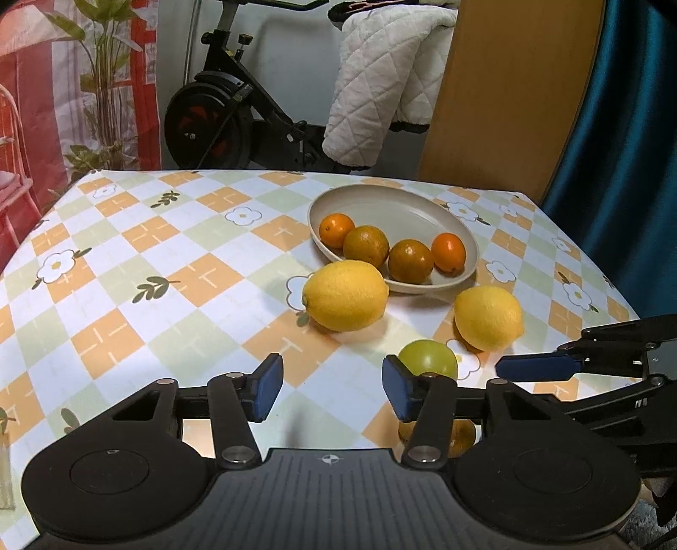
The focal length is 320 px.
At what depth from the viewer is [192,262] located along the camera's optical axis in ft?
0.964

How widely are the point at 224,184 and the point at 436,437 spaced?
0.437 meters

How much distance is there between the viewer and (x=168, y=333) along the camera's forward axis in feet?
0.756

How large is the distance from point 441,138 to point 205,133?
938mm

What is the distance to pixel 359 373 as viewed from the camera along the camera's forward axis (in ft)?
0.763

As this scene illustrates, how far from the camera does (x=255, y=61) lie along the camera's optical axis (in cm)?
112.5

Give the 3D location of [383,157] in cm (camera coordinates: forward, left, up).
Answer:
(128.0, -23.3, 56.1)

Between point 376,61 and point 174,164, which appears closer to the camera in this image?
point 376,61

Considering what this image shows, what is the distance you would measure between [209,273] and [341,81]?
717 millimetres

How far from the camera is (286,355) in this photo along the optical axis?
0.235m

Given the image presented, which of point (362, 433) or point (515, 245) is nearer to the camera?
point (362, 433)

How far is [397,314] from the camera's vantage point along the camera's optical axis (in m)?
0.283

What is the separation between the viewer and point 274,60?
110.9cm

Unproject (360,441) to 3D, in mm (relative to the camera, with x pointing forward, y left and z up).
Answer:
(192, -20, -103)

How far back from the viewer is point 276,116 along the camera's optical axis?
82.7 centimetres

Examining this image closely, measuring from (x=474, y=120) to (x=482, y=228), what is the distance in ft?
1.033

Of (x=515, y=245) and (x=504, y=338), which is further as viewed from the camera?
(x=515, y=245)

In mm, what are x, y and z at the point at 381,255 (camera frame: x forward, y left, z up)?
(289, -47, 28)

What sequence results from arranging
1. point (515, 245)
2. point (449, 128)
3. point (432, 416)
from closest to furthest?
point (432, 416) < point (515, 245) < point (449, 128)

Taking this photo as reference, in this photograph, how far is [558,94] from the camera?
0.443 meters

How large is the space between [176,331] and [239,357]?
5.8 centimetres

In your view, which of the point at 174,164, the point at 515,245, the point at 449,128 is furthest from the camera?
the point at 174,164

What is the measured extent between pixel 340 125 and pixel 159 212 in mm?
589
